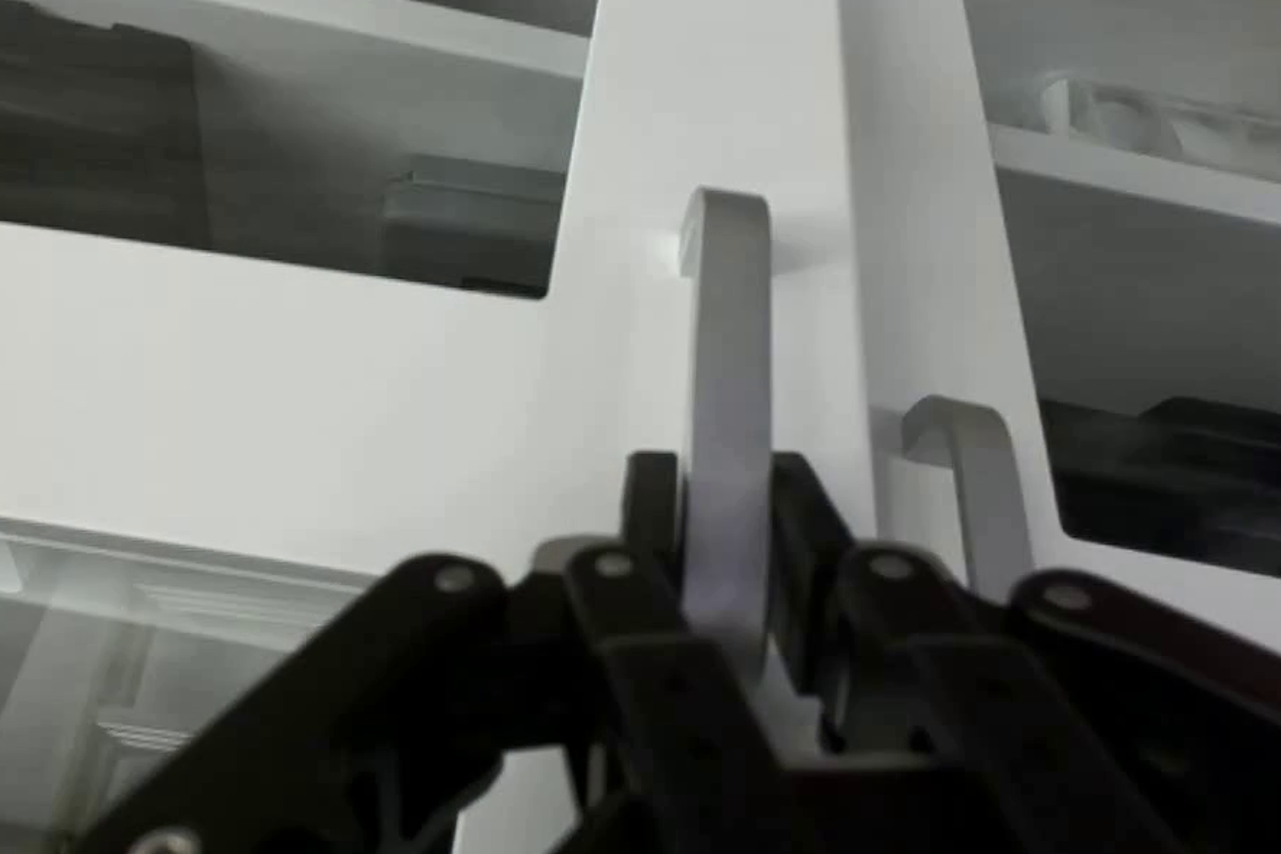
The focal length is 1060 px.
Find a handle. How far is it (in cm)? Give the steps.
Location: (730, 328)
Opposite edges: (689, 430), (771, 430)
Apparent size = 771 - 689 = 82 px
Actual size ≈ 1.3 cm
Depth = focal length · actual size / apparent size = 1060 · 1.3 / 82 = 16.8 cm
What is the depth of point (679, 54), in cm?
24.7
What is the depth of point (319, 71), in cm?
42.9
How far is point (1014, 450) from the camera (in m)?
0.236
